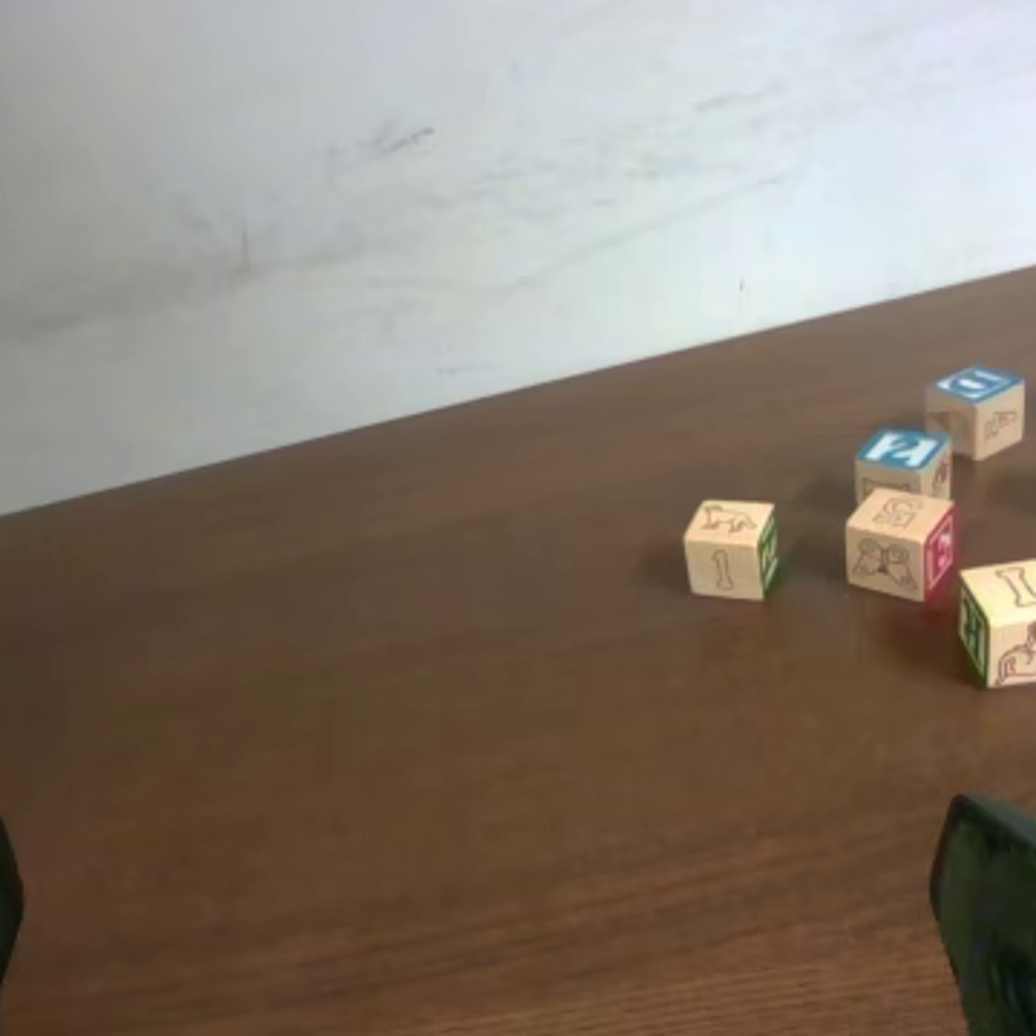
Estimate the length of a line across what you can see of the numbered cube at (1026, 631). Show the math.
Real size ≈ 4.1 cm
Edge pixels: (1019, 561), (1032, 681)
Size in pixels = √((1032 - 1019)² + (681 - 561)²) = 121 px
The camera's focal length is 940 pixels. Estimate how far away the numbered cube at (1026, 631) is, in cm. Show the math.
Distance = focal length · real size / size in pixels = 940 · 4.1 / 121 = 31.9 cm
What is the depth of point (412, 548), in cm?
48.9
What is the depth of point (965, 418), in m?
0.42
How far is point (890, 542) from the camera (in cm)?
35.3
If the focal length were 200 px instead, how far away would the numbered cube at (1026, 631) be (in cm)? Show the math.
Distance = focal length · real size / size in pixels = 200 · 4.1 / 121 = 6.8 cm
